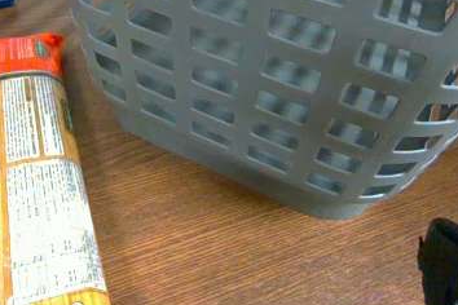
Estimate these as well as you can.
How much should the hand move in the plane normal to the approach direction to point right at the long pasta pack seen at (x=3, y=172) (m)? The gripper should go 0.121 metres to the left and 0.070 metres down.
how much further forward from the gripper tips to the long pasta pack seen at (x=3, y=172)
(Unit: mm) Around 122 millimetres to go.
